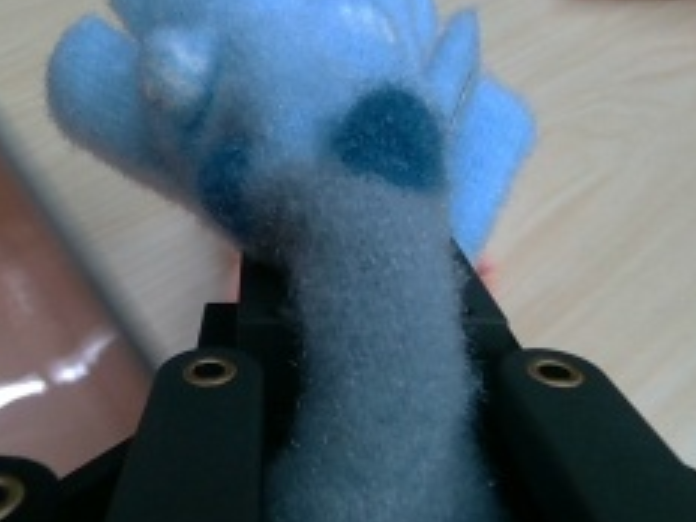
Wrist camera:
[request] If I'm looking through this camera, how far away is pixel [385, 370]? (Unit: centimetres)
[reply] Roughly 7.6 centimetres from the viewpoint.
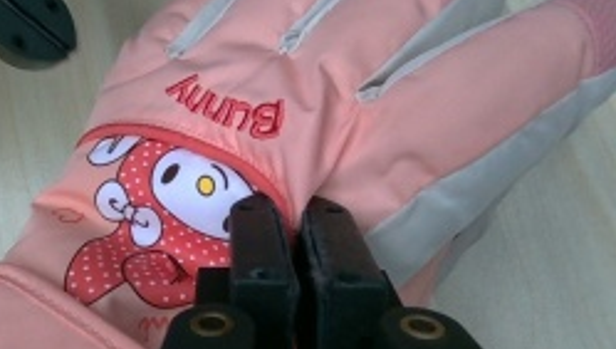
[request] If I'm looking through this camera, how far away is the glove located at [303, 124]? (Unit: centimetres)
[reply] Roughly 10.3 centimetres from the viewpoint.
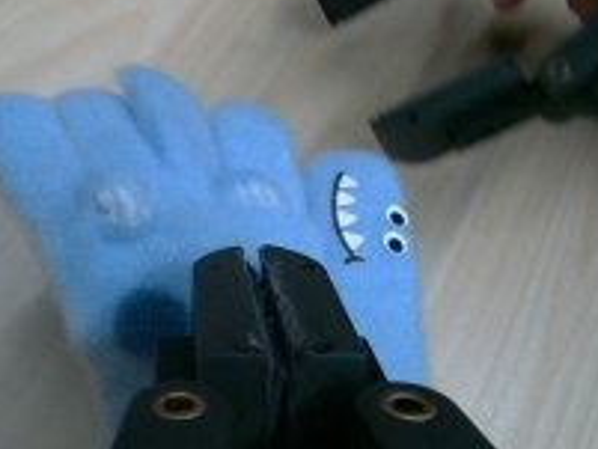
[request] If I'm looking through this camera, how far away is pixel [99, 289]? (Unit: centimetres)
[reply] Roughly 11.2 centimetres from the viewpoint.
